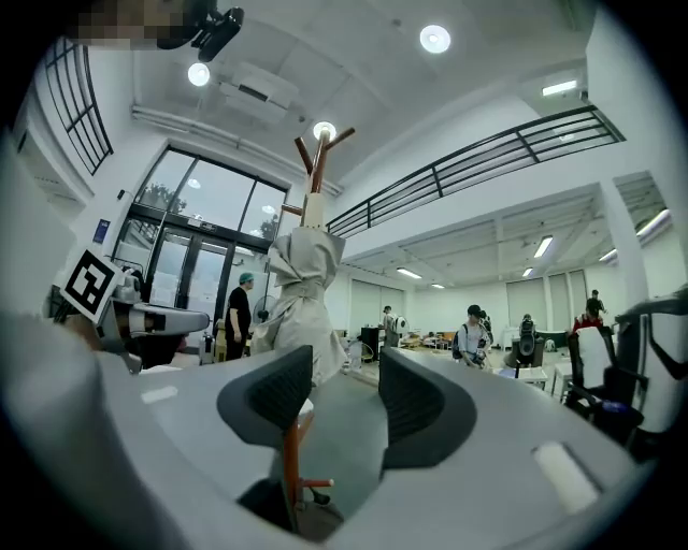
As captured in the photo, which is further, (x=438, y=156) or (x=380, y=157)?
(x=380, y=157)

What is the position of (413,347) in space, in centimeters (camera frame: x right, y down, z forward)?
(226.7, 257.3, 487.2)

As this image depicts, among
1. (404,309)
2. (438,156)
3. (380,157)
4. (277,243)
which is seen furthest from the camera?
(404,309)

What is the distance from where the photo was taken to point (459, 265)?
11.183 feet

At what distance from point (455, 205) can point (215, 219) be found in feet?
13.889

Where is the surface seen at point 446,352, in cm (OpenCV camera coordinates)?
(296.2, 241.7, 399.2)

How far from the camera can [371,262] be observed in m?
3.823

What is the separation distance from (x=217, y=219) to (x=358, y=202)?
10.139 ft

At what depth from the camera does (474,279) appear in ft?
13.869

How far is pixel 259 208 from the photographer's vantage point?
3419mm

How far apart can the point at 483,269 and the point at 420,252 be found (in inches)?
81.25

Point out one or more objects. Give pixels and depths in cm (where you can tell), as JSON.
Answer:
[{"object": "folded beige umbrella", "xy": [301, 297], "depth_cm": 21.7}, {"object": "rack", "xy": [289, 457]}]

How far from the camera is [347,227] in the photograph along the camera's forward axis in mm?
3615

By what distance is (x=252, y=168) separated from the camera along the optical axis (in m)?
3.095

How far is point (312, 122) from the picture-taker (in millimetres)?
2826

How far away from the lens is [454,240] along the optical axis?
2.384 metres

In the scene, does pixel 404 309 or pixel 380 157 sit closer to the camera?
pixel 380 157

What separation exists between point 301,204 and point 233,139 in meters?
2.185
